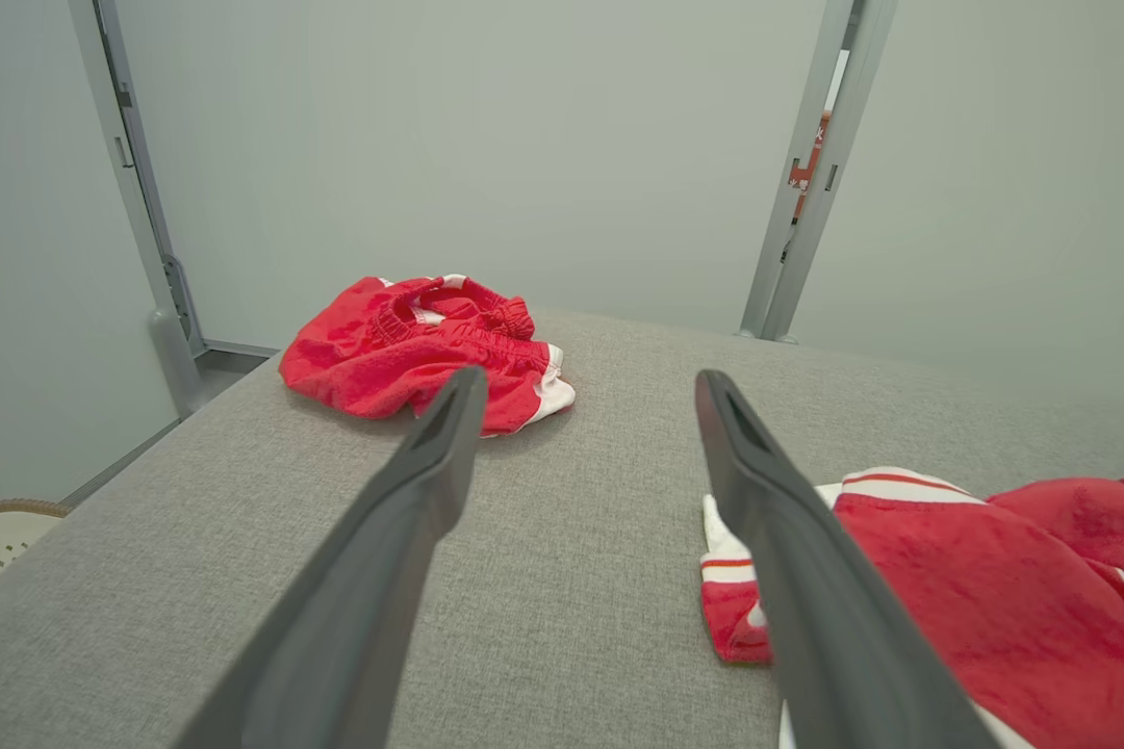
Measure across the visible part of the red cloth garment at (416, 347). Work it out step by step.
True span ≈ 18.7 cm
Endpoints: (300, 331), (560, 367)
Span in pixels = √((560 - 300)² + (367 - 331)²) = 262 px
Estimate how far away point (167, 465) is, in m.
0.29
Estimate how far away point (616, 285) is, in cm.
78.9
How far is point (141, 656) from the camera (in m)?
0.19
